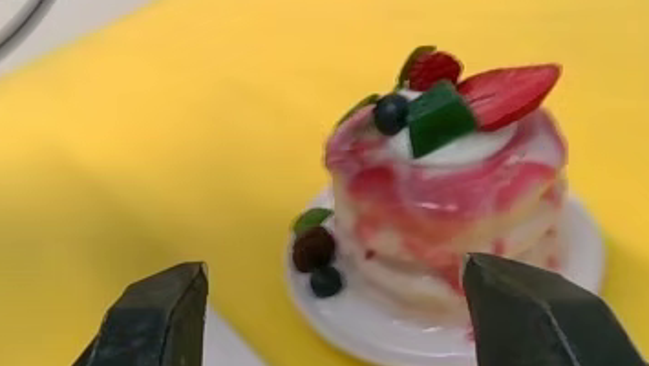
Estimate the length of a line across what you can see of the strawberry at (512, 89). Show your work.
Actual size ~ 3.1 cm
Endpoints: (472, 108), (561, 68)
Size in the image = sqrt((561 - 472)**2 + (108 - 68)**2) = 98 px
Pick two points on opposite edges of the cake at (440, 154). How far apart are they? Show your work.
Actual size ~ 9.3 cm
Endpoints: (417, 318), (455, 59)
Size in the image = sqrt((455 - 417)**2 + (318 - 59)**2) = 262 px
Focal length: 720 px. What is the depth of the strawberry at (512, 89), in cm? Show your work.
Depth = focal length * actual size / size in the image = 720 * 3.1 / 98 = 22.8 cm
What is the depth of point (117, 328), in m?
0.074
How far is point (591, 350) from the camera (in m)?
0.069
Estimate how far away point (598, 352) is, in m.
0.069
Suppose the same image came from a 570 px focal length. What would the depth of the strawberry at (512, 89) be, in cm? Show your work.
Depth = focal length * actual size / size in the image = 570 * 3.1 / 98 = 18.0 cm
